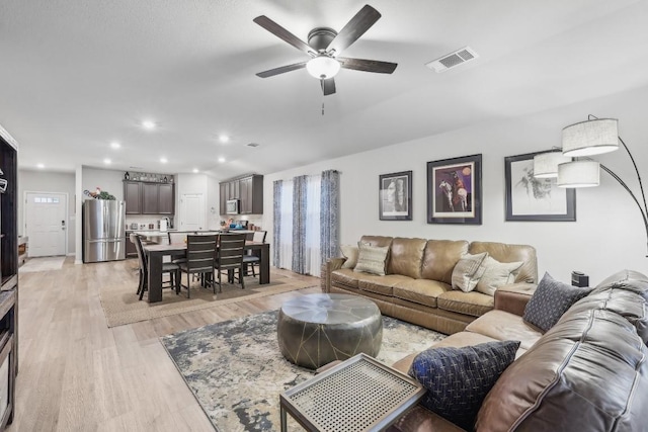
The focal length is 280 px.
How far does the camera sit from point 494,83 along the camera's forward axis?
292 cm

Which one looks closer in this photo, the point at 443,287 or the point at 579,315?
the point at 579,315

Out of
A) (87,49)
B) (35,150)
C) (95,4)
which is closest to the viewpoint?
(95,4)

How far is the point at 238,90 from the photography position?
330 centimetres

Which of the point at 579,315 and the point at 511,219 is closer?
the point at 579,315

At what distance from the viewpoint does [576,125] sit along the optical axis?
2.19m

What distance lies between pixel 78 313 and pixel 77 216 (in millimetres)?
5272

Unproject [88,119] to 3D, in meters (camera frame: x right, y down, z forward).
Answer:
(-3.55, -1.45, 4.27)

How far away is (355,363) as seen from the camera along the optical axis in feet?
4.53

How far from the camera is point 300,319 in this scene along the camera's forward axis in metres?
2.40

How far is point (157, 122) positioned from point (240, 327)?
3361 millimetres

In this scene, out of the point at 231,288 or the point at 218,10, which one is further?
the point at 231,288

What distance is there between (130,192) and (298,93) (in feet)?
26.2

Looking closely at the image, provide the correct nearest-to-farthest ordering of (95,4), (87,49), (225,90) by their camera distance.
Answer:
1. (95,4)
2. (87,49)
3. (225,90)

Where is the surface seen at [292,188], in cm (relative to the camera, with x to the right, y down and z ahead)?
(-78, -67, 696)

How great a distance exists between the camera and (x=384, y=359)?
8.42 feet

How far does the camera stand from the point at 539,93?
2.93m

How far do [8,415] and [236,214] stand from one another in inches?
293

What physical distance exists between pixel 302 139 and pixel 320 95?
5.83ft

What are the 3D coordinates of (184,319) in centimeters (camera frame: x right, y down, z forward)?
(-178, 132, 363)

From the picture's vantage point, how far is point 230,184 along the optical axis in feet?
29.5

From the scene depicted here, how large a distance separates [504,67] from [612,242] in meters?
2.01

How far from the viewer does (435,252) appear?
3795 millimetres
